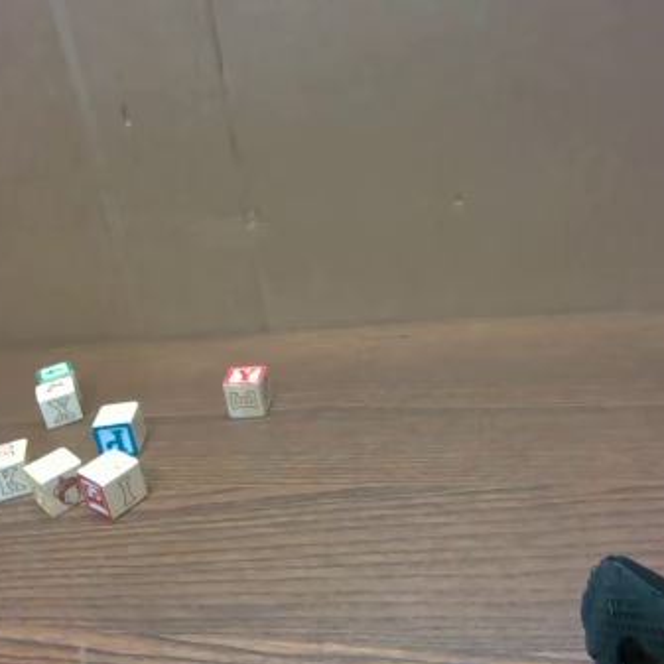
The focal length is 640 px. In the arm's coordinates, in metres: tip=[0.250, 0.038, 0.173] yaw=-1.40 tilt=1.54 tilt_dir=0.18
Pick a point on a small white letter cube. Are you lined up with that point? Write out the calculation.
Small white letter cube: pixel (113, 481)
Going straight down, the gripper lands: below the image
Gap right in the image ≈ -0.135 m
Gap up in the image ≈ 0.261 m
Image right, in the arm's axes = (cos(yaw), sin(yaw)) = (cos(-1.40), sin(-1.40)) = (0.170, -0.985)
Image up, in the arm's axes = (-sin(yaw), cos(yaw)) = (0.985, 0.170)
Move = gap right × image right + gap up × image up = -0.135 × (0.170, -0.985) + 0.261 × (0.985, 0.170) = (0.234, 0.177) m
Target = tip + move = (0.250, 0.038) + (0.234, 0.177) = (0.484, 0.215) m
Distance to move = √(0.234² + 0.177²) = 0.293 m
Lined up (within 0.02 m)? 0.293 ≥ 0.02, so no
